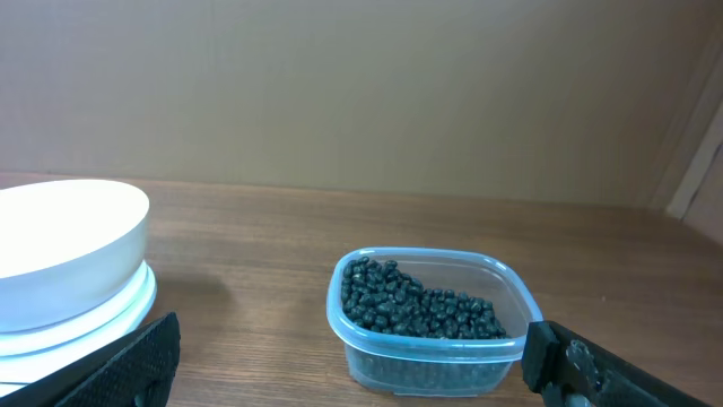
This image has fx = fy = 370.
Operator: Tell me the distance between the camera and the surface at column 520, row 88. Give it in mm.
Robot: 564 mm
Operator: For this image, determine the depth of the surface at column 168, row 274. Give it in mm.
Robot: 404 mm
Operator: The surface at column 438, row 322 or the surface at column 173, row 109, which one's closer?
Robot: the surface at column 438, row 322
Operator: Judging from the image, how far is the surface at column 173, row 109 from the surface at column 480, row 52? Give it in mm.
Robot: 486 mm
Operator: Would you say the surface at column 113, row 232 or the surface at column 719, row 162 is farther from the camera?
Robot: the surface at column 719, row 162
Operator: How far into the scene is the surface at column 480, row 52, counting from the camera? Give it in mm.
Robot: 542 mm
